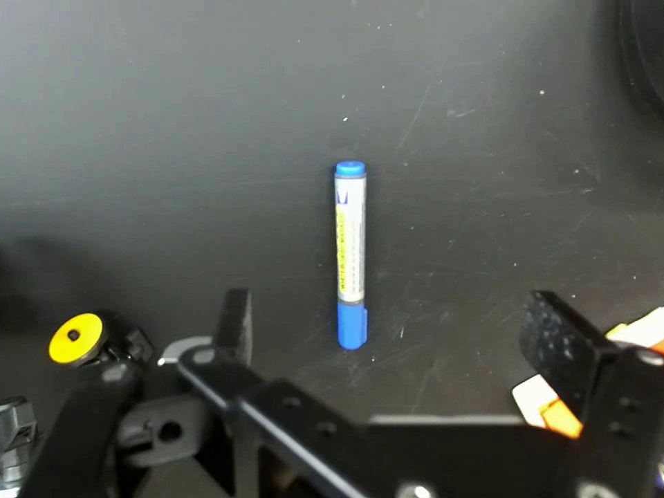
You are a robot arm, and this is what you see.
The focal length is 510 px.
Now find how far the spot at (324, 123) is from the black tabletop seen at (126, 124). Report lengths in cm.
11.5cm

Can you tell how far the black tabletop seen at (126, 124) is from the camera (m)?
0.285m

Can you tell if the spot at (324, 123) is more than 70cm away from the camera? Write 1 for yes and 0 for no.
0

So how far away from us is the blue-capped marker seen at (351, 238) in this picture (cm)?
32.0cm

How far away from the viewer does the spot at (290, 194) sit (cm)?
31.8cm

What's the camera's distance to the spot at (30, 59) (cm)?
26.4cm

